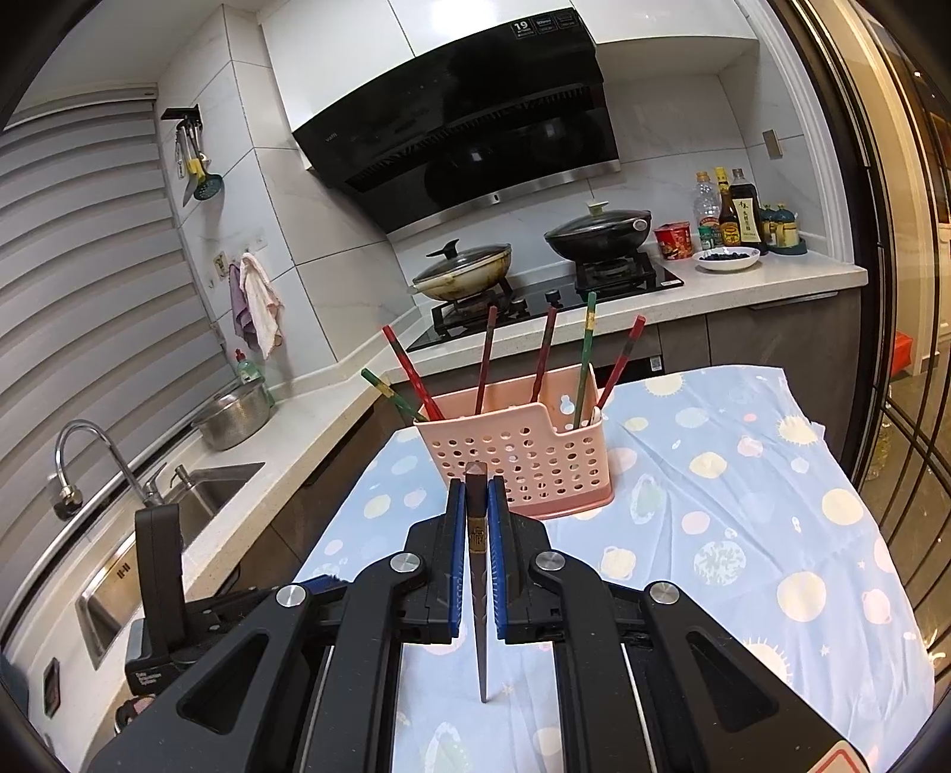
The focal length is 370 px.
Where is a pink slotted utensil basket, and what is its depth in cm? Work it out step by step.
Pixel: (553, 465)
Opposite edges: (437, 467), (603, 433)
Span in pixels = sqrt((603 - 437)**2 + (467 - 433)**2) = 169 px
Actual span ~ 17.5 cm
Depth = focal length * actual span / span in pixels = 370 * 17.5 / 169 = 38.3 cm
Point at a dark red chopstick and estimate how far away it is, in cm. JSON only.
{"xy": [639, 323], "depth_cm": 27.5}
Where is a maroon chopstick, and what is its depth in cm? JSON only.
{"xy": [553, 312], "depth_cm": 35.8}
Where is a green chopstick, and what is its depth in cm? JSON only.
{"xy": [592, 296], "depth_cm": 34.8}
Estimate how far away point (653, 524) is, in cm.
32.3
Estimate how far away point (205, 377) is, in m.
0.969
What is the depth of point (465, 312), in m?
1.100
